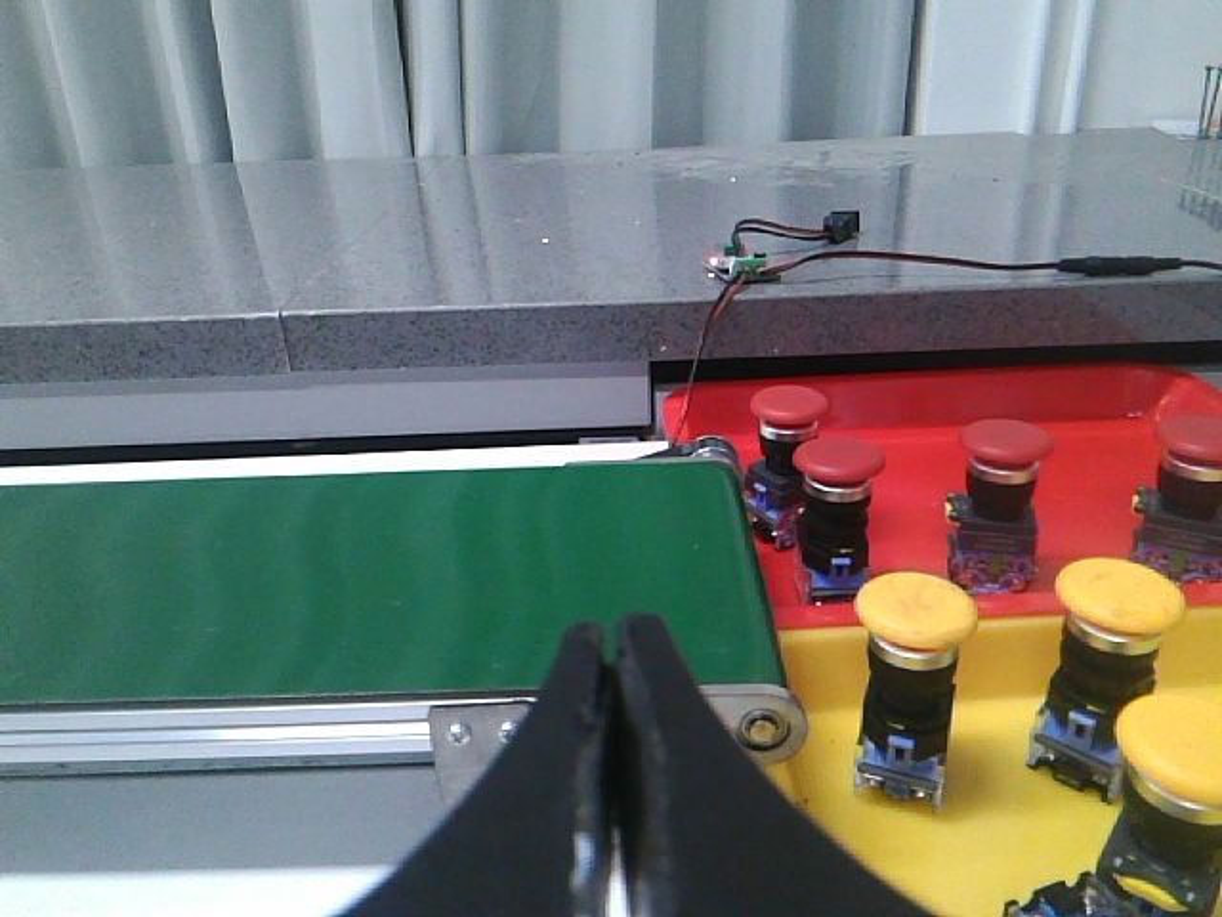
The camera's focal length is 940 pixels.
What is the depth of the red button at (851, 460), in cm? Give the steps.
True span ≈ 3.6 cm
Edges: (795, 460), (883, 460)
Span in the image = 883 - 795 = 88 px
Depth = focal length × true span / span in the image = 940 × 3.6 / 88 = 38.5 cm
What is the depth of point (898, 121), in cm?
117.4
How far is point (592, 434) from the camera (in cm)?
61.7
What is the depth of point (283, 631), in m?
0.324
